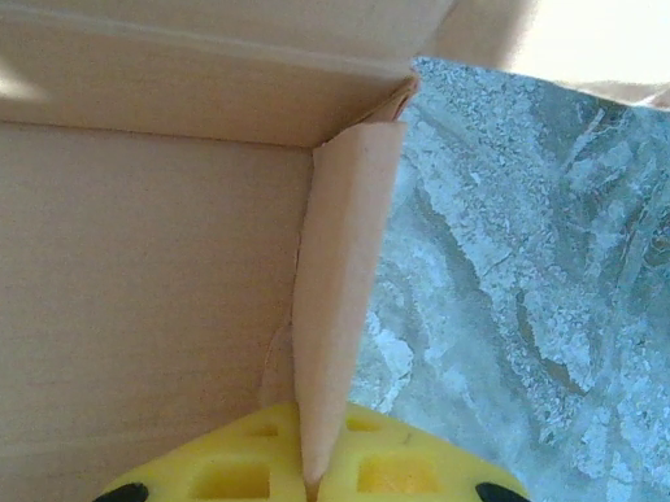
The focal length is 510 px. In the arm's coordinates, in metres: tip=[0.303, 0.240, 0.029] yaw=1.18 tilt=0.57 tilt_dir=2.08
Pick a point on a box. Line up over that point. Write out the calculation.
Box: pixel (143, 132)
Spot straight below the gripper: (287, 406)
Gap right in the image ≈ -0.028 m
Gap up in the image ≈ 0.055 m
Image right, in the arm's axes = (cos(yaw), sin(yaw)) = (cos(1.18), sin(1.18)) = (0.381, 0.925)
Image up, in the arm's axes = (-sin(yaw), cos(yaw)) = (-0.925, 0.381)
Move = gap right × image right + gap up × image up = -0.028 × (0.381, 0.925) + 0.055 × (-0.925, 0.381) = (-0.062, -0.005) m
Target = tip + move = (0.303, 0.240) + (-0.062, -0.005) = (0.241, 0.235) m
Length of the move = √((-0.062)² + (-0.005)²) = 0.062 m
Lined up to begin with (within 0.02 m)? 0.062 ≥ 0.02, so no
